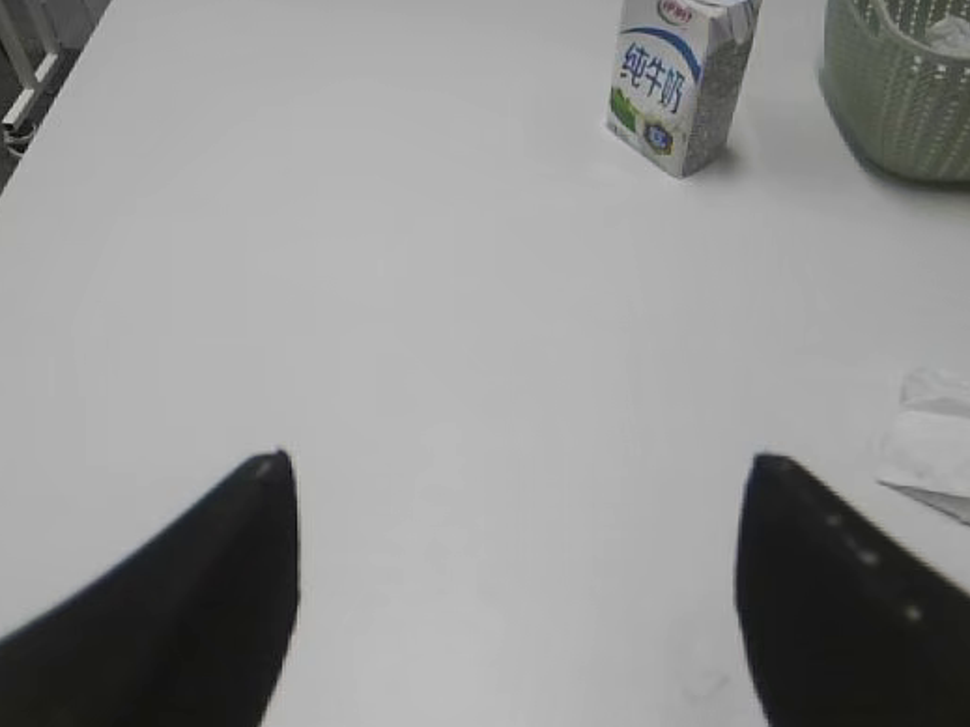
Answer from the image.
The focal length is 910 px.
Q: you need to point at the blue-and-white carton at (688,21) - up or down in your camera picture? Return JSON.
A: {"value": "up"}
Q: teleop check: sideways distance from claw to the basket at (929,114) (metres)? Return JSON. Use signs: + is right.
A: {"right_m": 0.213}
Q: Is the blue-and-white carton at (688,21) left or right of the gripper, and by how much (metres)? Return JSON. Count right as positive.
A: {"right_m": 0.090}
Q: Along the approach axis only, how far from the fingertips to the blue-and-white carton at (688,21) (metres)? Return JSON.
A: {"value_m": 0.378}
